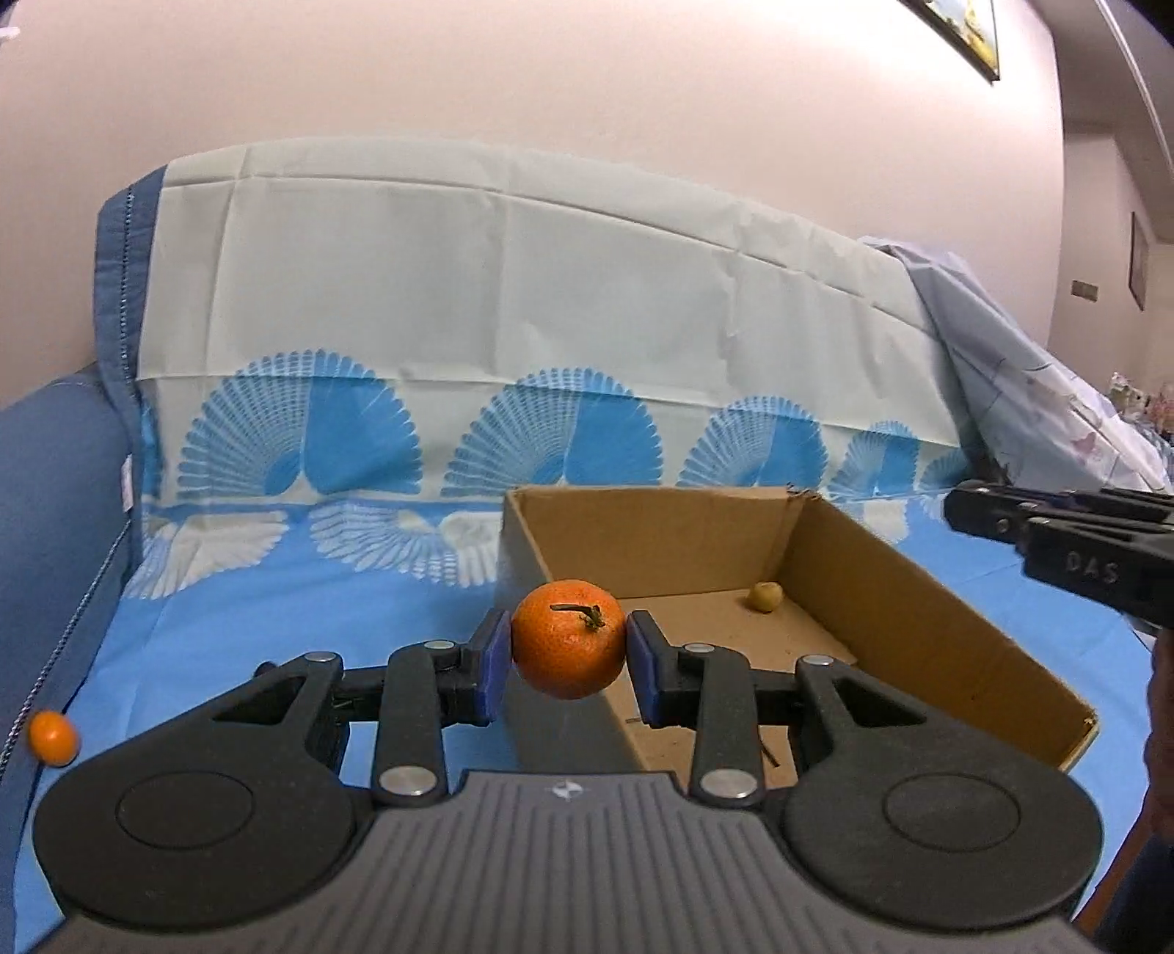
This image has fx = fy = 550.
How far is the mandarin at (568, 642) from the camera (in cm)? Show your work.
True size ≈ 3.2 cm
Edge pixels: (568, 580), (568, 699)
Apparent size = 699 − 580 = 119 px
Depth = focal length × true size / apparent size = 550 × 3.2 / 119 = 14.8 cm
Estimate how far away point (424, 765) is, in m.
0.063
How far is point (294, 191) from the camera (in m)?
0.464
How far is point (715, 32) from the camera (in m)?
0.669
